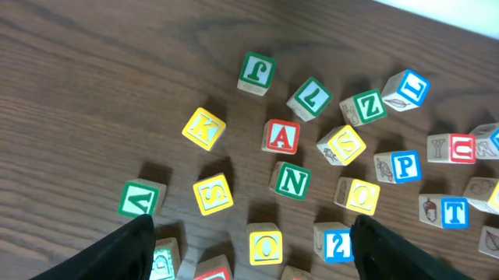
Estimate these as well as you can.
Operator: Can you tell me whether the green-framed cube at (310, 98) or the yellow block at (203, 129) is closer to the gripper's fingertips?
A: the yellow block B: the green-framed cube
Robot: A
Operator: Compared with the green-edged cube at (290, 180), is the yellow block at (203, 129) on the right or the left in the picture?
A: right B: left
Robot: B
